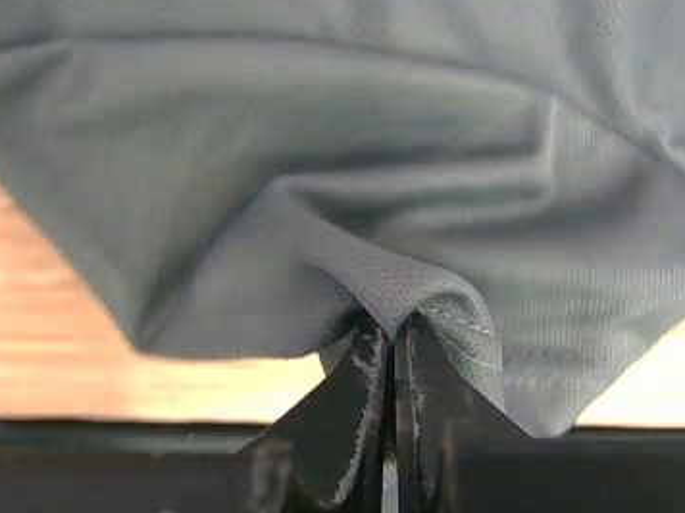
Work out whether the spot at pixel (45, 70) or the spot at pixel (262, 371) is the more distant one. spot at pixel (262, 371)
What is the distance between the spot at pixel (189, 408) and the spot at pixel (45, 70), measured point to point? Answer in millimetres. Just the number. 80
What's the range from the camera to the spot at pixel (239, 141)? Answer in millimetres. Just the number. 158
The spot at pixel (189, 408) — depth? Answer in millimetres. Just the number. 180
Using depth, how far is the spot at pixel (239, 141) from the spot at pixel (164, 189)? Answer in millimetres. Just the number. 18
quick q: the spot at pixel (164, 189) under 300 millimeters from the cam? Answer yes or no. Yes.
